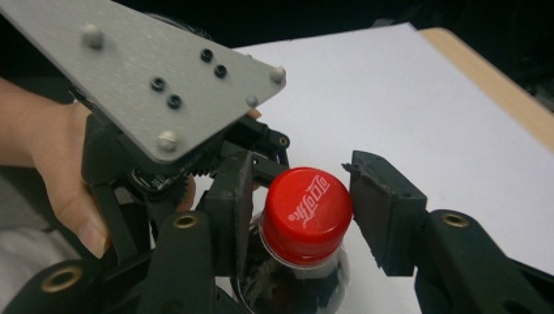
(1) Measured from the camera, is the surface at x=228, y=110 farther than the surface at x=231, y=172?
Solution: Yes
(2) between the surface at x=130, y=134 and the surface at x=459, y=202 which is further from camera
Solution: Farther: the surface at x=459, y=202
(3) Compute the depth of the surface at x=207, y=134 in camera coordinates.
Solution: 0.123 m.
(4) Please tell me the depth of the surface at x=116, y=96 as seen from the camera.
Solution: It's roughly 0.110 m from the lens.
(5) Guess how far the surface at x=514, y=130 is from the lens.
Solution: Roughly 0.378 m.
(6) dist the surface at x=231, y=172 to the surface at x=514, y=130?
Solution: About 0.444 m, straight-line.
